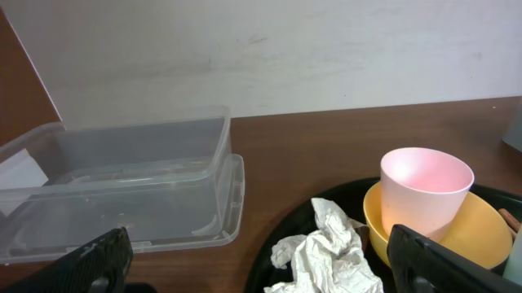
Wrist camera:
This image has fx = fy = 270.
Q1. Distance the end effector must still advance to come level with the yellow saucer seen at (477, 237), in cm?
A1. approx. 10.8cm

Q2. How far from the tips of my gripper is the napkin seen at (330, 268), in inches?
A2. approx. 6.1in

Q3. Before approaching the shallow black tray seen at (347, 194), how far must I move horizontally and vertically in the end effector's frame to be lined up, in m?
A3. right by 0.111m / down by 0.135m

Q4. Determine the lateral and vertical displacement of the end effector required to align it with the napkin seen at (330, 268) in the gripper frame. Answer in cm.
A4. right by 5.9cm / down by 11.8cm

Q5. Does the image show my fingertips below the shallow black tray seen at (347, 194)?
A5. yes

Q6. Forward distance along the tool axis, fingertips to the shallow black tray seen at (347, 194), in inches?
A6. approx. 8.3in

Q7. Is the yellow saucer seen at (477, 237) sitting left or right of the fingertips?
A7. right

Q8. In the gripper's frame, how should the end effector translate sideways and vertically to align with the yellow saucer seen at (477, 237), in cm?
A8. right by 19.7cm / down by 10.7cm

